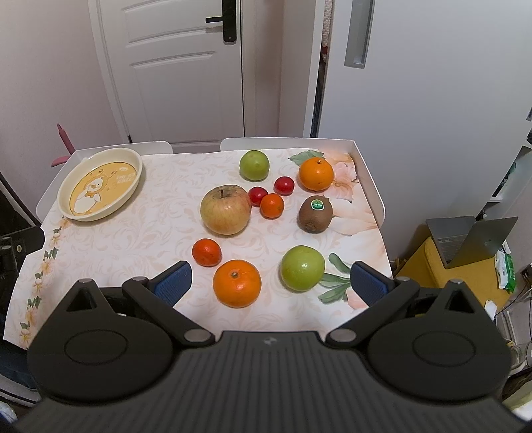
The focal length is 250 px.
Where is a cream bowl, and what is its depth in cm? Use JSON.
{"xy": [102, 182], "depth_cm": 42.9}
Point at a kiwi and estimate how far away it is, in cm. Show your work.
Position in the image: (315, 215)
Edges: (308, 232), (322, 196)
Span in pixels = sqrt((322 - 308)^2 + (232 - 196)^2) = 39 px
Physical span ≈ 5.9 cm
Depth = focal length * physical span / span in pixels = 250 * 5.9 / 39 = 37.8 cm
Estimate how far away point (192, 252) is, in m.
0.316
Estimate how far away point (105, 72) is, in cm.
102.8
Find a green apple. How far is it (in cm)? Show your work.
Position in the image: (302, 263)
Edges: (291, 288), (311, 248)
Span in pixels = sqrt((311 - 291)^2 + (288 - 248)^2) = 45 px
Physical span ≈ 5.5 cm
Depth = focal length * physical span / span in pixels = 250 * 5.5 / 45 = 30.6 cm
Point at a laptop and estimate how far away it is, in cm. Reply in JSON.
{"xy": [477, 238], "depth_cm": 56.3}
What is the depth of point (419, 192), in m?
0.720
